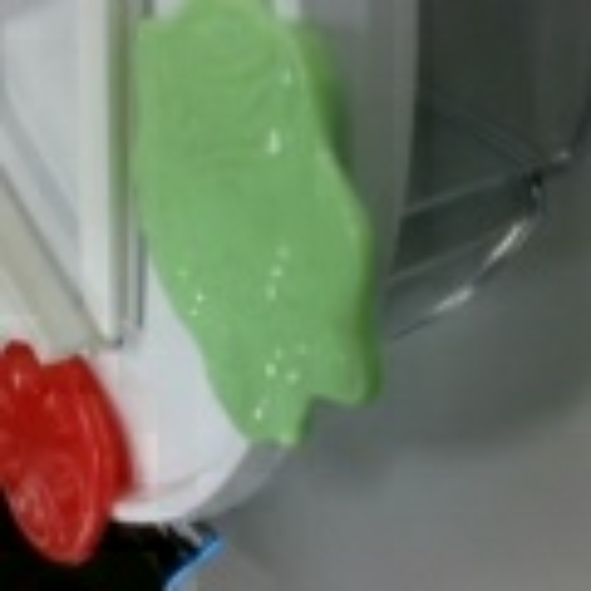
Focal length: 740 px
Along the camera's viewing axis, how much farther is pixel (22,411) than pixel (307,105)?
12.7 centimeters
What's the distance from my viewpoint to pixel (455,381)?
23.2 centimeters
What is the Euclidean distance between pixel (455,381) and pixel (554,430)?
3.4 centimeters
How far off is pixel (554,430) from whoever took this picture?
21.1 centimeters
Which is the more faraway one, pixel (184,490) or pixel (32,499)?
pixel (32,499)
